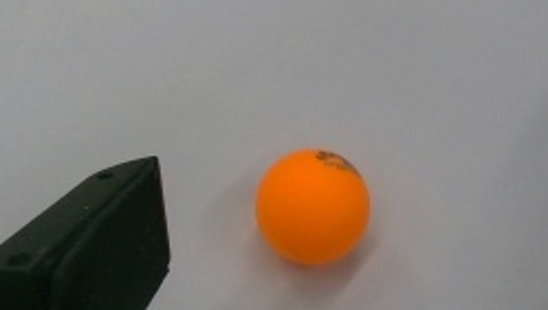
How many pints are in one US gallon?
Eight pints
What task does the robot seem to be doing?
Probably reaching to pick up a ball
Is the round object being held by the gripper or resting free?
It is resting free on the surface, not held.
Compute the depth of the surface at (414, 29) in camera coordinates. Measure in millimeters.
268
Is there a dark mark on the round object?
Yes, it has a dark mark near its top.
